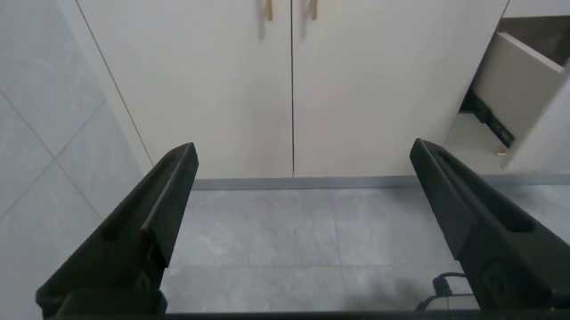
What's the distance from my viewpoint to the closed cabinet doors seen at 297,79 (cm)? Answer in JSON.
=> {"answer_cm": 65.7}
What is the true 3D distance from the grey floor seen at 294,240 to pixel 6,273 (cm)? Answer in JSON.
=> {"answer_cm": 64.1}
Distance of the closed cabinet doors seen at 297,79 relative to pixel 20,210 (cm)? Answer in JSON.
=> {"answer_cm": 56.9}
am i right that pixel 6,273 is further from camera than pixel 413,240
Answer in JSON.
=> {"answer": false}
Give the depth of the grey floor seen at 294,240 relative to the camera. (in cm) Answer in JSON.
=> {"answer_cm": 88.1}
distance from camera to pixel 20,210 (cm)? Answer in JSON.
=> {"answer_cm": 46.5}
